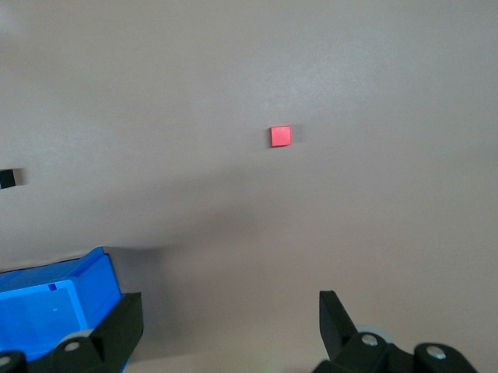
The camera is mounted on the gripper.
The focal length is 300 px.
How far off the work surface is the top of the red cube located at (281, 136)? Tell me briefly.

It reaches 0.022 m.

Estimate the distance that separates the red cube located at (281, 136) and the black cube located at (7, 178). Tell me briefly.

They're about 0.560 m apart.

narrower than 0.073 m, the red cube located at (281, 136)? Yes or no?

Yes

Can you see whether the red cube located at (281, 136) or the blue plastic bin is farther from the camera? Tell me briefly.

The more distant is the blue plastic bin.

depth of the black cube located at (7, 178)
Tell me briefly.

Estimated at 0.608 m.

